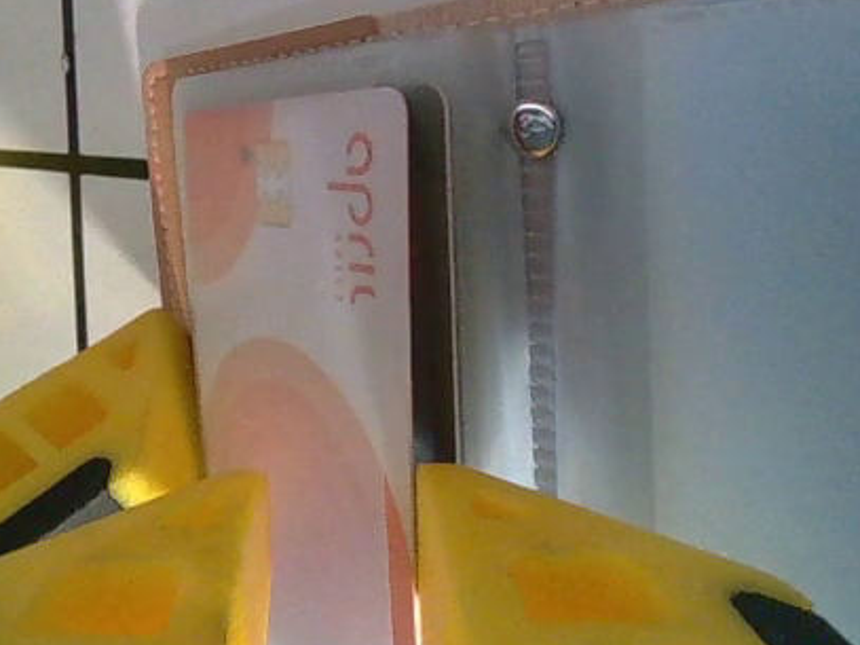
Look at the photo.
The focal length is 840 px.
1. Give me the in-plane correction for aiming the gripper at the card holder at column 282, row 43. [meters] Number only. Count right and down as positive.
(-0.008, -0.036)
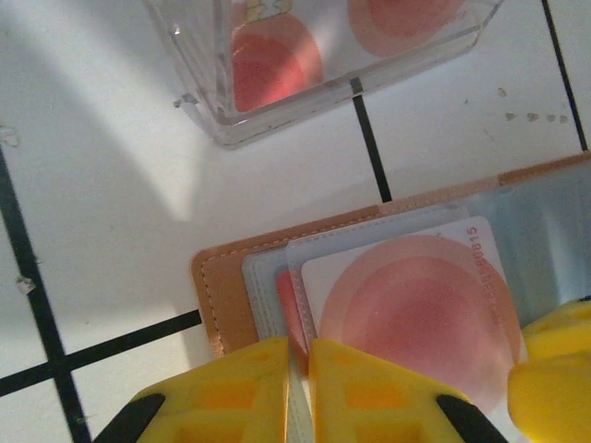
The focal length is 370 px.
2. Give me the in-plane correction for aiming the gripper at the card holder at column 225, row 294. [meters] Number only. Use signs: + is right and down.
(-0.020, -0.012)
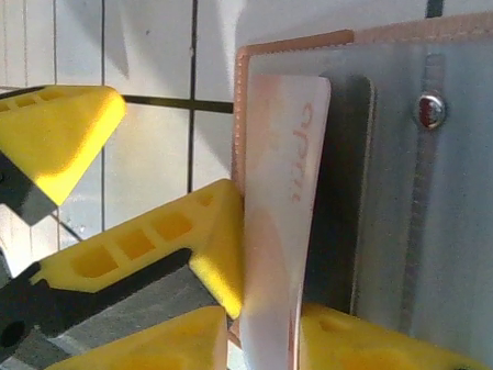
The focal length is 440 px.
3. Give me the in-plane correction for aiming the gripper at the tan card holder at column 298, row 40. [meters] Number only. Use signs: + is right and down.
(+0.012, -0.049)
